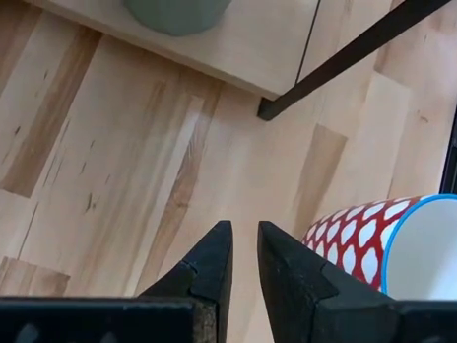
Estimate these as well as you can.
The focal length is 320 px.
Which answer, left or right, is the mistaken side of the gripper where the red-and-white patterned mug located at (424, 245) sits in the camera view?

Left

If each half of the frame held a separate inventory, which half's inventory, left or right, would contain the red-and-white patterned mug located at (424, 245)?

Right

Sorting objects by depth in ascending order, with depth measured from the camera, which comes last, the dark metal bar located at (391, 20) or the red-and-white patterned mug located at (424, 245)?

The red-and-white patterned mug

